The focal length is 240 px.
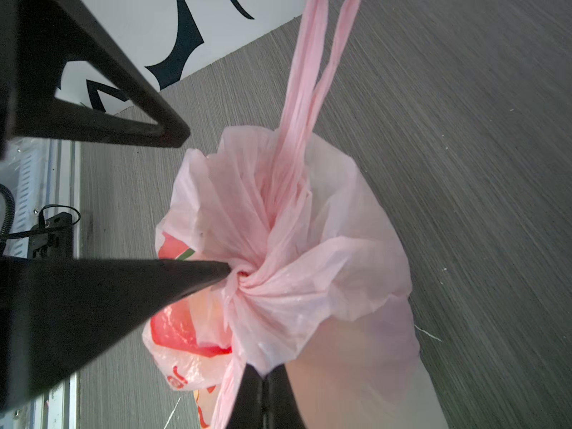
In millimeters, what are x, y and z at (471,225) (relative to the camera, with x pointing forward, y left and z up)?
(245, -174, -10)

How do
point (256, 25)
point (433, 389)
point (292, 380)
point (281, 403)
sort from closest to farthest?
point (281, 403) < point (292, 380) < point (433, 389) < point (256, 25)

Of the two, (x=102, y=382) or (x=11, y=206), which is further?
(x=11, y=206)

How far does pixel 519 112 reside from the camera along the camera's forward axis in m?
0.27

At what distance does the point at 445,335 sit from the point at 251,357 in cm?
20.9

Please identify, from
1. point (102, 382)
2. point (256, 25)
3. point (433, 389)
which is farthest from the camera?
point (256, 25)

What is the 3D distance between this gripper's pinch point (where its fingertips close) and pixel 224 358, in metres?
0.04

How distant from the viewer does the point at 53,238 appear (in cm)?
31.5

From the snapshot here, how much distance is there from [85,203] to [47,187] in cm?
9.4

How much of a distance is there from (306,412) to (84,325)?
4.48 inches

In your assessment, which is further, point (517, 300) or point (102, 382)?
point (102, 382)

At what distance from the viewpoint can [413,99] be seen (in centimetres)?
29.8

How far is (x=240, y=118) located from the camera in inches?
13.27

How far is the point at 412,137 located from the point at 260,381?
289 mm

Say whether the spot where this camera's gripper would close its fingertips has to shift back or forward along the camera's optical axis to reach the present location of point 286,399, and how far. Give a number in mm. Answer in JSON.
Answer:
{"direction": "back", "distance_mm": 29}

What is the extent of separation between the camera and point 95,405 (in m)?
0.25

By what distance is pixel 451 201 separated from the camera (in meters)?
0.26

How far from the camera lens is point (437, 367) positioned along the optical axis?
0.21 metres

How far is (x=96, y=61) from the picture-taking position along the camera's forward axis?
89 millimetres

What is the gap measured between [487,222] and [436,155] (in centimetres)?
7.7

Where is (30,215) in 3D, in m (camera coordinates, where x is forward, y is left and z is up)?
(0.353, 0.415, -0.001)

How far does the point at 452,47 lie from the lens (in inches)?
12.22

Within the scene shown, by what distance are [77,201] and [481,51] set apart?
57.3 cm

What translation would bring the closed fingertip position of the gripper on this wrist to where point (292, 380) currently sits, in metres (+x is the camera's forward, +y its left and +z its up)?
(0.024, -0.013, -0.025)

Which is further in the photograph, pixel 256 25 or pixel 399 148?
pixel 256 25

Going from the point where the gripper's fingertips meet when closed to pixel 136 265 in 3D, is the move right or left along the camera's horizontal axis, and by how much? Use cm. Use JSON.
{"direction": "left", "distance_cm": 3.3}

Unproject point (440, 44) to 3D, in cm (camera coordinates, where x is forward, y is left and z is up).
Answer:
(31.5, -18.8, 19.5)
